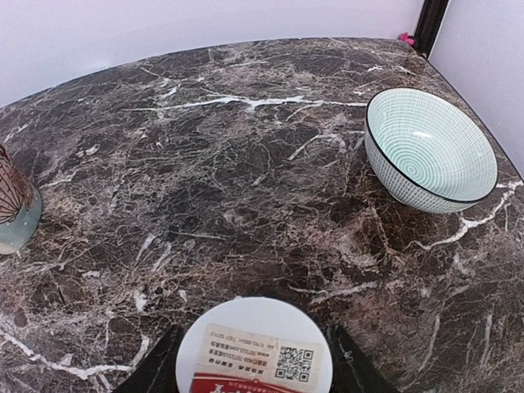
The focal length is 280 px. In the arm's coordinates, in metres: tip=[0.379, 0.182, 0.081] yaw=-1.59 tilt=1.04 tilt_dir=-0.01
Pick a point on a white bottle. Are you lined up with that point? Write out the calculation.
White bottle: pixel (255, 356)
Where the gripper would land if lowered straight down: (255, 339)
Offset right in the image ≈ 0.001 m
Offset up in the image ≈ -0.007 m
Image right, in the arm's axes = (cos(yaw), sin(yaw)) = (cos(-1.59), sin(-1.59)) = (-0.019, -1.000)
Image up, in the arm's axes = (-sin(yaw), cos(yaw)) = (1.000, -0.019)
Move = offset right × image right + offset up × image up = 0.001 × (-0.019, -1.000) + (-0.007) × (1.000, -0.019) = (-0.007, -0.001) m
New position = tip + move = (0.379, 0.182) + (-0.007, -0.001) = (0.372, 0.181) m
Distance to move = √((-0.007)² + (-0.001)²) = 0.007 m
Lined up (within 0.02 m)? 0.007 < 0.02, so yes
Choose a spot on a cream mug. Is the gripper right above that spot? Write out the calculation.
Cream mug: pixel (15, 209)
Where the gripper would land if lowered straight down: (255, 339)
Offset right in the image ≈ -0.198 m
Offset up in the image ≈ 0.078 m
Image right, in the arm's axes = (cos(yaw), sin(yaw)) = (cos(-1.59), sin(-1.59)) = (-0.019, -1.000)
Image up, in the arm's axes = (-sin(yaw), cos(yaw)) = (1.000, -0.019)
Move = offset right × image right + offset up × image up = -0.198 × (-0.019, -1.000) + 0.078 × (1.000, -0.019) = (0.082, 0.197) m
New position = tip + move = (0.379, 0.182) + (0.082, 0.197) = (0.461, 0.379) m
Distance to move = √(0.082² + 0.197²) = 0.213 m
Lined up (within 0.02 m)? 0.213 ≥ 0.02, so no
